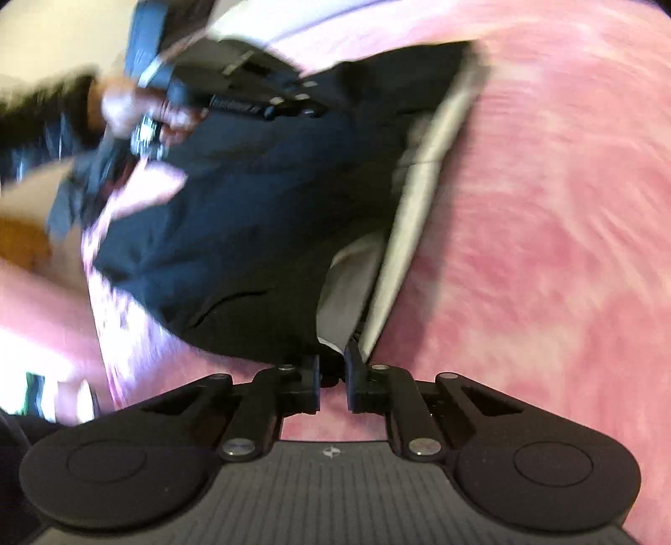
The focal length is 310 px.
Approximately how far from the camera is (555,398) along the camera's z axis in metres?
0.134

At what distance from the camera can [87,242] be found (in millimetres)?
940

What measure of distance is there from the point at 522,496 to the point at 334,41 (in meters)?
0.697

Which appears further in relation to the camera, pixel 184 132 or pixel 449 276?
pixel 184 132

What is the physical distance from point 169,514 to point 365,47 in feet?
1.923

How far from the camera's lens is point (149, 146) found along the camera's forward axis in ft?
0.826

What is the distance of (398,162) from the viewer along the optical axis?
262 millimetres

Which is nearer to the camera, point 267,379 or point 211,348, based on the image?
point 267,379

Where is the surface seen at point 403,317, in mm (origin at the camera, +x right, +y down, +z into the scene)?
(50, 24, 212)

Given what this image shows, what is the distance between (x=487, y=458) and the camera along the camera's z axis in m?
0.048

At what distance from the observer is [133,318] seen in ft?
1.508

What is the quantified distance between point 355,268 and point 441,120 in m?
0.169

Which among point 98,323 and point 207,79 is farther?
point 98,323

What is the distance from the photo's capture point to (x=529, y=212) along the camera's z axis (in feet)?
0.605

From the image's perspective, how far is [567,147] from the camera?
17.9 cm

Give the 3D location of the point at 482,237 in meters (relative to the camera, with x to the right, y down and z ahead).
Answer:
(0.105, -0.031, 0.200)

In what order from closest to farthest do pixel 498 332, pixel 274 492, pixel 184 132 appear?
pixel 274 492 < pixel 498 332 < pixel 184 132

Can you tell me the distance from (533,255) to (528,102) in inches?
6.48

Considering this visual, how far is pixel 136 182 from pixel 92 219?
342 millimetres

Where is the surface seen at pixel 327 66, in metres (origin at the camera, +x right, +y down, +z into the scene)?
(-0.007, -0.375, 0.448)

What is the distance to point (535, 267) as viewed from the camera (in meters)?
0.170

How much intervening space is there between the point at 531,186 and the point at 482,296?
95mm

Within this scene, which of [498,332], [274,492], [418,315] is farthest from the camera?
[418,315]
